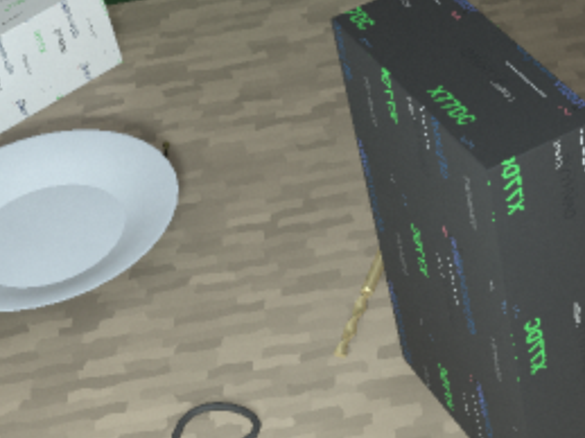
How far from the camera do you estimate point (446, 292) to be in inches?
35.35

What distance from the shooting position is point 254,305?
109.5 centimetres

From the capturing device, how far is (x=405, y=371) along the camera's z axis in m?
1.025

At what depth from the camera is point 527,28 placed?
1270 mm

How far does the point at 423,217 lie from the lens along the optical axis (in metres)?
0.881

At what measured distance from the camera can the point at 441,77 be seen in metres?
0.827

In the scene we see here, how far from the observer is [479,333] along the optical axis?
0.874m

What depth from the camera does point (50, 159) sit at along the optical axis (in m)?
1.236

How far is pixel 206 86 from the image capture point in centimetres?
129.0
